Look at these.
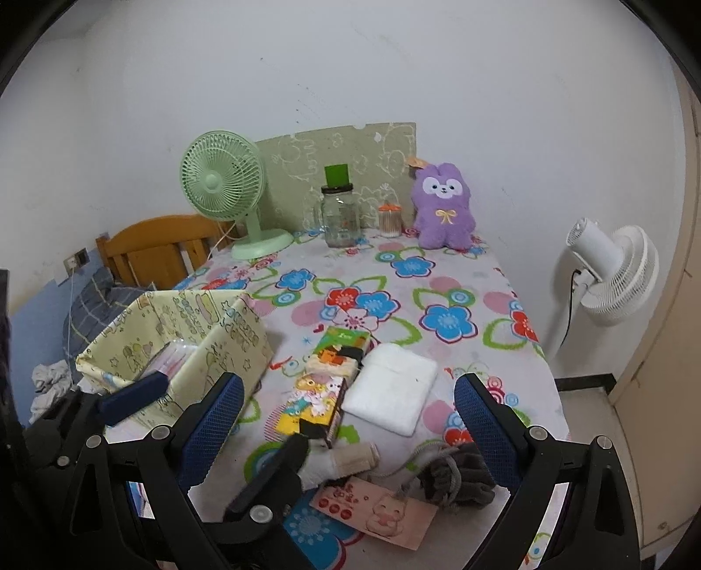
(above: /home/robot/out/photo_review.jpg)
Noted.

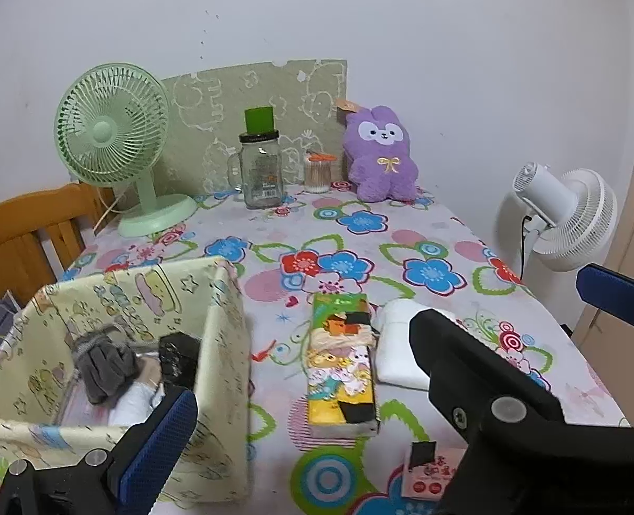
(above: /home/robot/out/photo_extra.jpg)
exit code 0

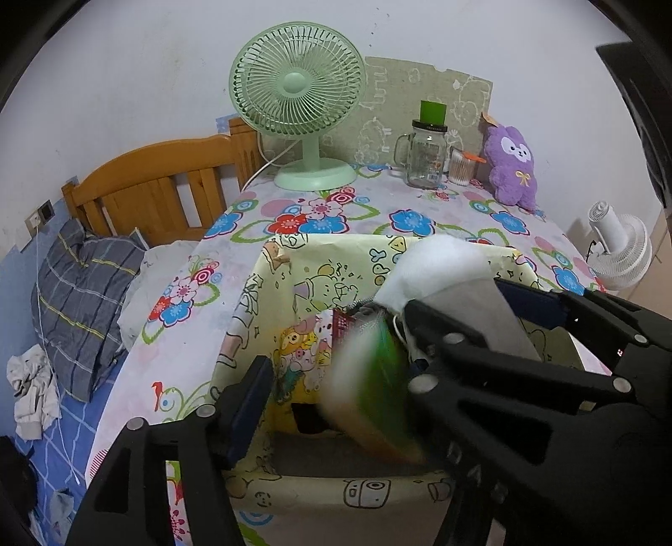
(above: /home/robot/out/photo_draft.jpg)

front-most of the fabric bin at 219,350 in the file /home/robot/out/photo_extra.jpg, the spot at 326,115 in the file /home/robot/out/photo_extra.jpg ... the fabric bin at 219,350 in the file /home/robot/out/photo_extra.jpg
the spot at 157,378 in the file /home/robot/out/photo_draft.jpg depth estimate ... 19.0cm
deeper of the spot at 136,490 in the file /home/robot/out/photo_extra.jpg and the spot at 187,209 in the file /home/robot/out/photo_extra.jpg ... the spot at 187,209 in the file /home/robot/out/photo_extra.jpg
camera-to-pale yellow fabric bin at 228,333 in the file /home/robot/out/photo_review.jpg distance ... 23.6cm
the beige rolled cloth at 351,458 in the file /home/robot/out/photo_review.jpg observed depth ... 19.0cm
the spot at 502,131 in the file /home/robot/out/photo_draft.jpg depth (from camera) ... 43.3cm
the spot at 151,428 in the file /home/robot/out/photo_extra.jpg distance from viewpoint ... 7.6cm
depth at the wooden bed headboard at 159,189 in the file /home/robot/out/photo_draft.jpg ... 60.1cm
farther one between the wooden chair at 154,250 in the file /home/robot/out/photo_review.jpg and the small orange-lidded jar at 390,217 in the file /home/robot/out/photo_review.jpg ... the wooden chair
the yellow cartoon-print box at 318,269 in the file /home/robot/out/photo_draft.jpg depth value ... 18.4cm
